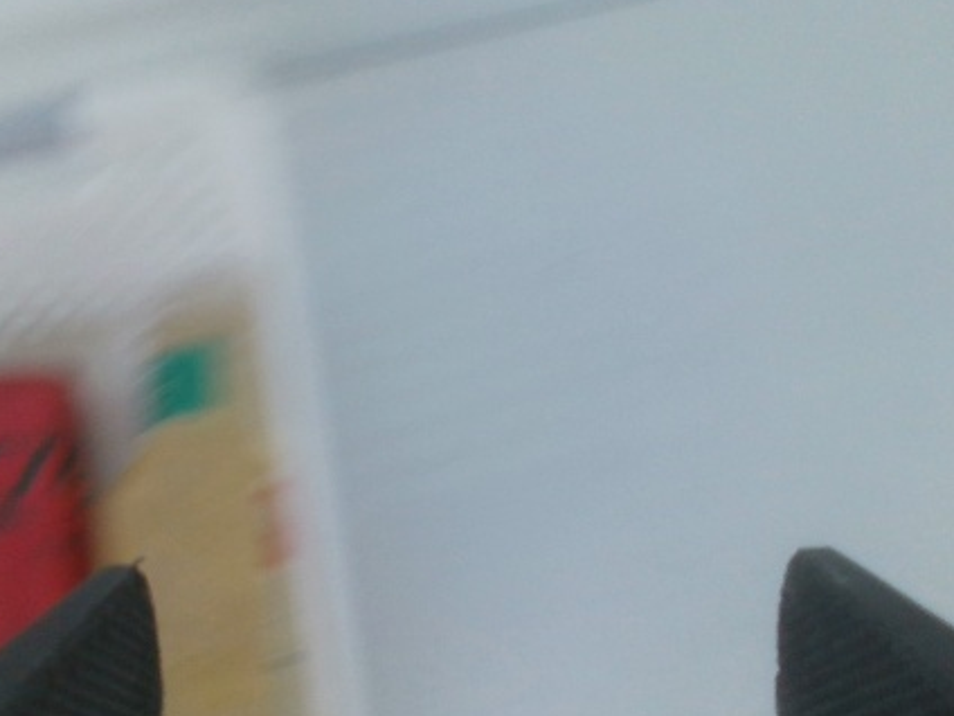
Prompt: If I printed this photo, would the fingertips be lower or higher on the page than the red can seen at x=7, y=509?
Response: lower

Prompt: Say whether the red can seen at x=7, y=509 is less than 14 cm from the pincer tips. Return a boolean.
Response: false

